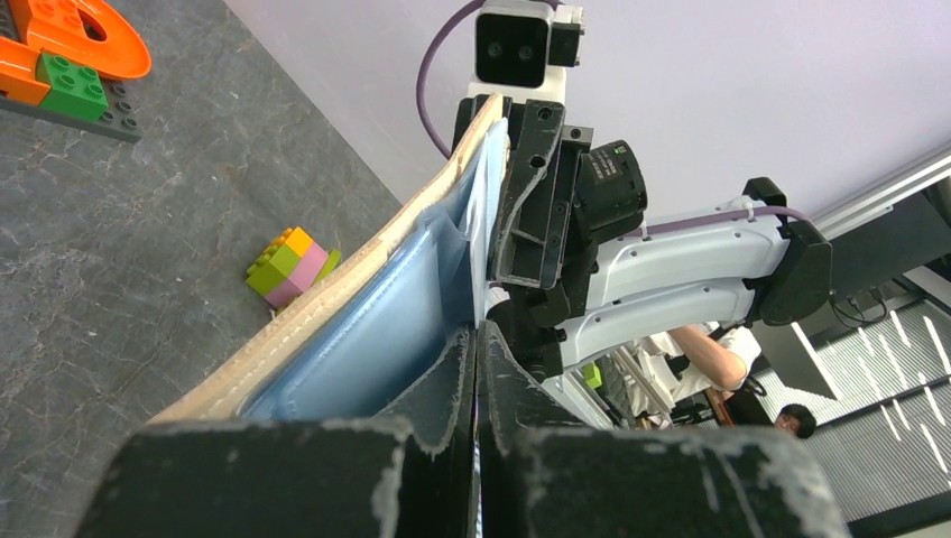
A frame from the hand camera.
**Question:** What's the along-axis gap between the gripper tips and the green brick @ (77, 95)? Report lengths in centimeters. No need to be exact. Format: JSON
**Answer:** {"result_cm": 21}

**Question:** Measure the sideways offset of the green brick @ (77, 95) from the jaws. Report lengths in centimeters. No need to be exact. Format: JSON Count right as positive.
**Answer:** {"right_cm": -26}

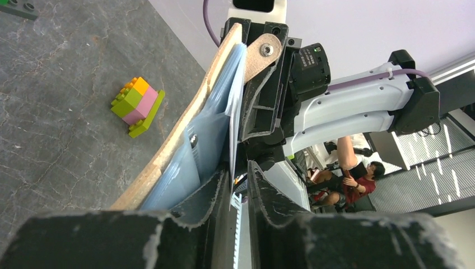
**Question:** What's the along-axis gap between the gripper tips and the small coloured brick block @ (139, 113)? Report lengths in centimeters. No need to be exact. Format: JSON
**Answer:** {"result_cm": 16}

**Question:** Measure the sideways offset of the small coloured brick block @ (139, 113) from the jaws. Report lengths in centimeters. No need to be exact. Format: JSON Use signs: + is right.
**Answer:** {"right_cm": -14}

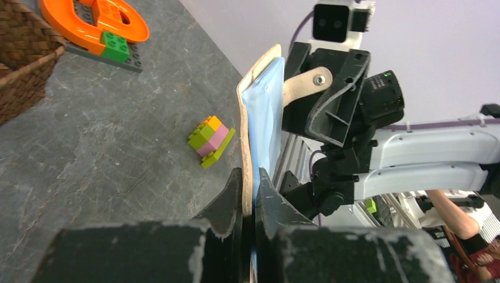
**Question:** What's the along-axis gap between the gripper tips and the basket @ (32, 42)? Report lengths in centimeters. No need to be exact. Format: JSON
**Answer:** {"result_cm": 15}

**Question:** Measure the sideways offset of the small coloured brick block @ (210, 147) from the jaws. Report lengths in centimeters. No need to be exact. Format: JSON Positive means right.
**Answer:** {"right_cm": -6}

